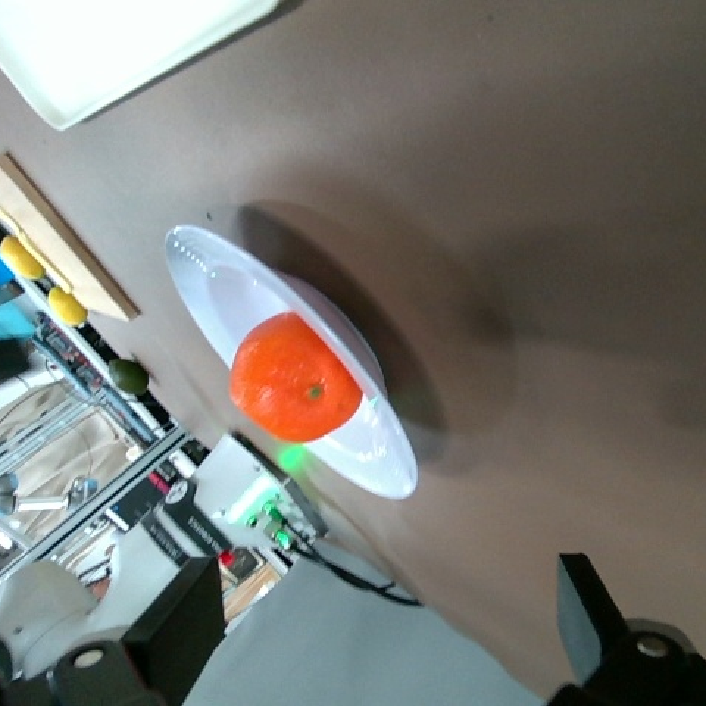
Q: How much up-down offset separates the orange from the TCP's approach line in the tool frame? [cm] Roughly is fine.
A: Up 3 cm.
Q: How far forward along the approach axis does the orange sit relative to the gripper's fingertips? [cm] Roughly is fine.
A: About 14 cm.
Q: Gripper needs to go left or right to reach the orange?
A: Left.
